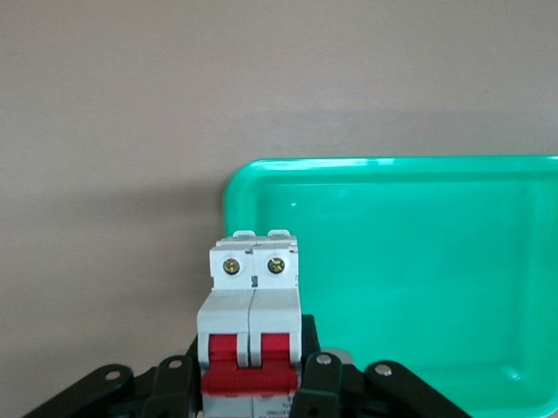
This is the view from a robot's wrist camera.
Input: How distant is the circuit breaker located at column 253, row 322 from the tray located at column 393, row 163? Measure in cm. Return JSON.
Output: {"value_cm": 22.0}
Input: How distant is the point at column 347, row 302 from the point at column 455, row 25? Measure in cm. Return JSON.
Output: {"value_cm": 27.7}
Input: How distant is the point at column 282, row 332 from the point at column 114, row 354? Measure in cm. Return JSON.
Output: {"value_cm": 28.1}
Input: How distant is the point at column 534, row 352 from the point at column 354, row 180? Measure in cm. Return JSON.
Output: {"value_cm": 26.2}
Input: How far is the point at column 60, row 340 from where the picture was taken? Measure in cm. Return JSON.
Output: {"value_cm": 31.9}
